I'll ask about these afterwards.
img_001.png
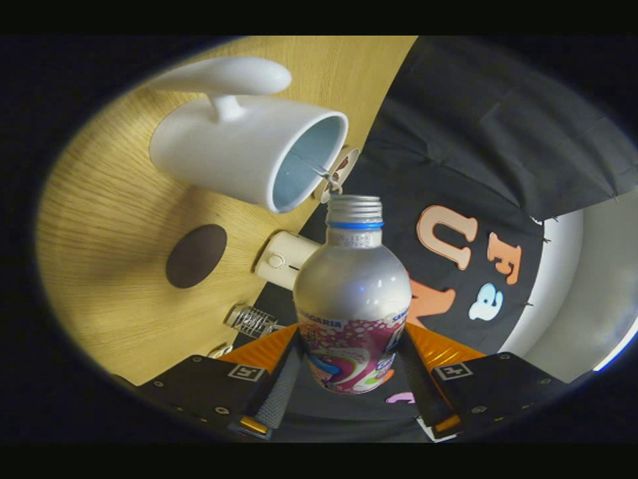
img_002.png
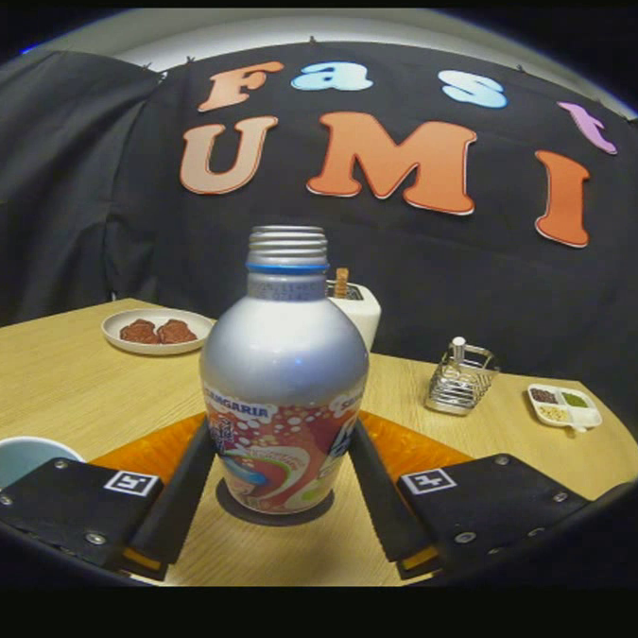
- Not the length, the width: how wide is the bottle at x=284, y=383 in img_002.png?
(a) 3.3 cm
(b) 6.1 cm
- b
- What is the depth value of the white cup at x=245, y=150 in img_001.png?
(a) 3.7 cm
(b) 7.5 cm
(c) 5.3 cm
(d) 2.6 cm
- b
